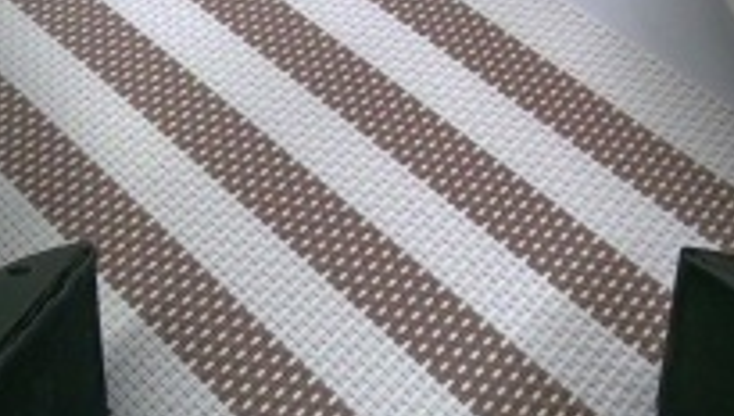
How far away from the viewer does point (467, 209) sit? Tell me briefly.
Close to 11.9cm.
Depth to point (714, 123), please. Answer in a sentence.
Its depth is about 13.1cm.
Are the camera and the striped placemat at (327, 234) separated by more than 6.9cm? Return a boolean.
True
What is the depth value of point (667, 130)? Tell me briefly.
13.0cm from the camera.
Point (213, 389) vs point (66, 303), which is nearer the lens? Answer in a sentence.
That's point (66, 303).
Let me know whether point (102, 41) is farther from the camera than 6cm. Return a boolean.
True
